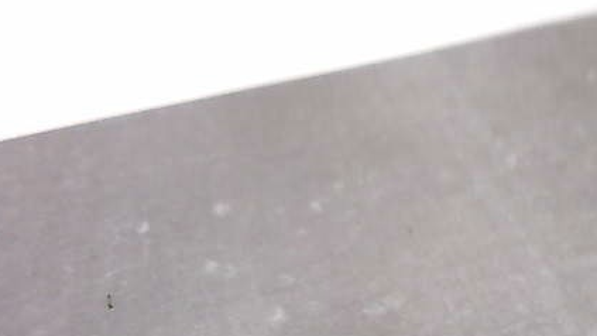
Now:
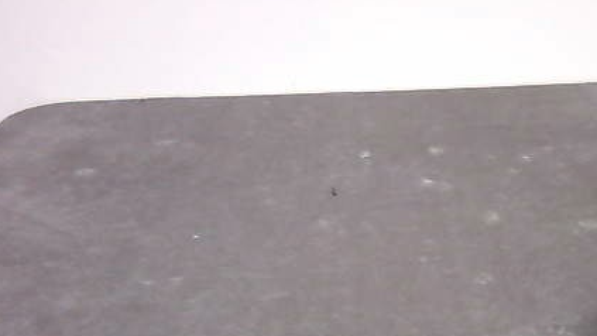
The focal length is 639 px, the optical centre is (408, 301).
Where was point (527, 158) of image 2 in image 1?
[316, 207]
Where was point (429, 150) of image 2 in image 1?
[215, 209]
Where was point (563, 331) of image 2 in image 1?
out of view
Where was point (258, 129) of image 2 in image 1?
[24, 201]
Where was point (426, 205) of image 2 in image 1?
[210, 308]
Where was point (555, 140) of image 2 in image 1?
[346, 171]
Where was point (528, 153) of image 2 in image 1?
[318, 197]
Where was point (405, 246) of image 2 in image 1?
out of view
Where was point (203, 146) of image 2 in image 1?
out of view
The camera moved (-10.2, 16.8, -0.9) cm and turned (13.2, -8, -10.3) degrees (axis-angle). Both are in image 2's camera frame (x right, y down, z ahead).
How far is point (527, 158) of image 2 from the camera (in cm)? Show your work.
Match in image 1: (316, 207)
Lens distortion: small
Without the rotation = (316, 207) rotated by (-13.2, 8, 10.3) degrees = (411, 348)
Parallax in y = 348 − 158 = 190 px
Pixels from centre = 348 − 301 = 47 px
Depth = (focal length × move down − pixels from centre × move ahead) ÷ parallax = (639 × 16.8 − 47 × (-0.9)) ÷ 190 = (10735.2 − (-42.3)) ÷ 190 = 10777.5 ÷ 190 = 56.7 cm
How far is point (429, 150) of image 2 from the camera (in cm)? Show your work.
Match in image 1: (215, 209)
Lens distortion: small
Without the rotation = (215, 209) rotated by (-13.2, 8, 10.3) degrees = (316, 333)
Parallax in y = 333 − 150 = 183 px
Pixels from centre = 333 − 301 = 32 px
Depth = (focal length × move down − pixels from centre × move ahead) ÷ parallax = (639 × 16.8 − 32 × (-0.9)) ÷ 183 = (10735.2 − (-28.8)) ÷ 183 = 10764 ÷ 183 = 58.8 cm
